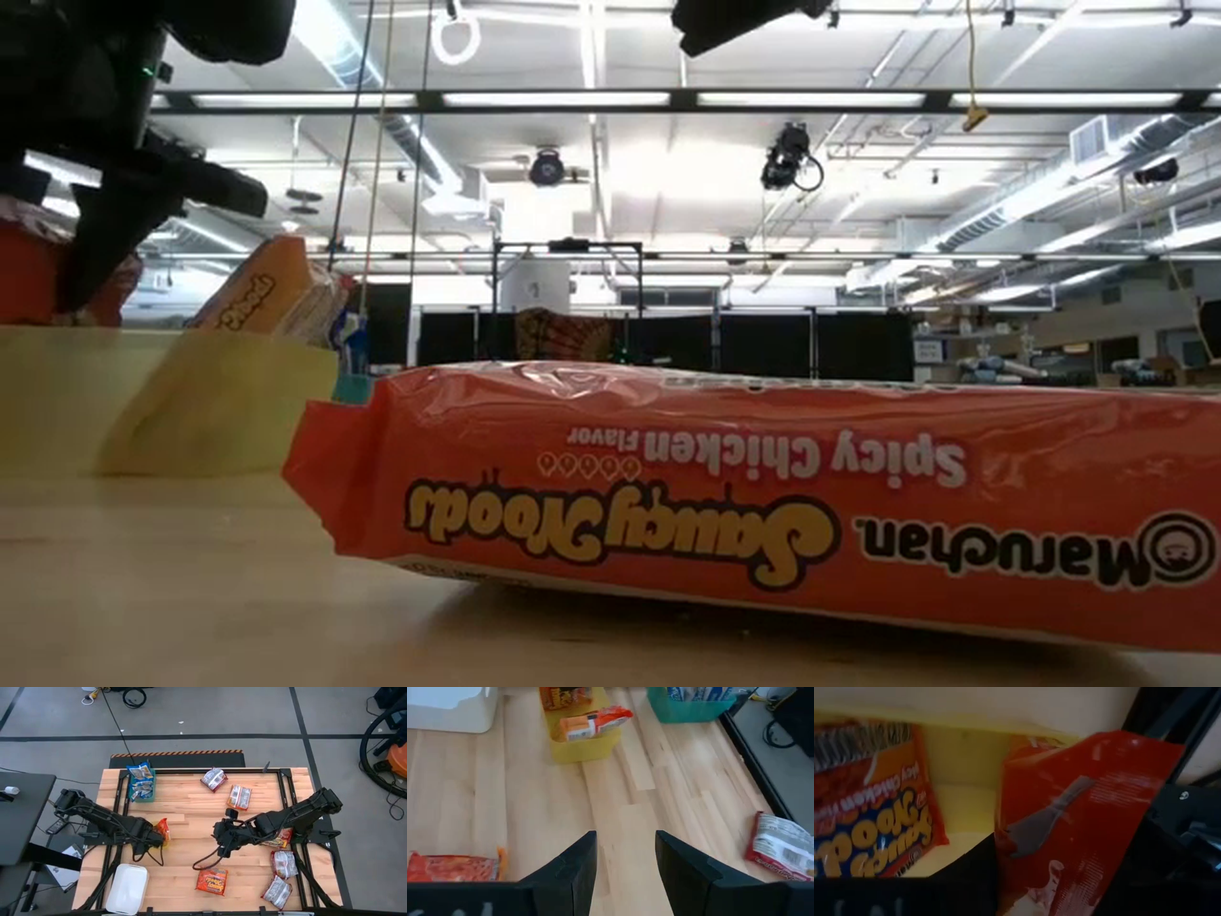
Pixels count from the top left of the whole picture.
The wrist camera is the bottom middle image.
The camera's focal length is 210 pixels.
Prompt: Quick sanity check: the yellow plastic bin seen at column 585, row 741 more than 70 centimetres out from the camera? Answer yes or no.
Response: No

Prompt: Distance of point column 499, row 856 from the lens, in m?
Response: 0.273 metres

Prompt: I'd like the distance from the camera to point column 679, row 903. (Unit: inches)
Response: 3.1 inches

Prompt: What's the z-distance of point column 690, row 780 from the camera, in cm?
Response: 43.2 centimetres

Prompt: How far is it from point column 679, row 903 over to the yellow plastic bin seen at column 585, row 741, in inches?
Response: 12.0 inches

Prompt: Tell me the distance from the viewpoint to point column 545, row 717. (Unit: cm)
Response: 41.6 centimetres

